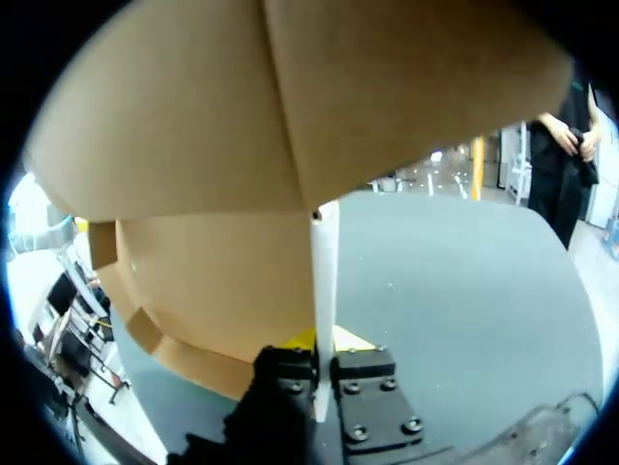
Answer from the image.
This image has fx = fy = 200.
Tell me how far it is between the spot at pixel (361, 212) and the spot at pixel (414, 310). [cm]
29.1
Please report the distance between the lens and the spot at pixel (409, 344). [cm]
18.5
Camera-to-spot at pixel (150, 275) range (cm)?
12.6
What is the depth value of the spot at pixel (464, 238) (cm)?
30.0
Compute the depth difference, the spot at pixel (361, 212) minus the spot at pixel (414, 310). [cm]
24.4
Report the depth value at the spot at pixel (412, 391). [cm]
14.1
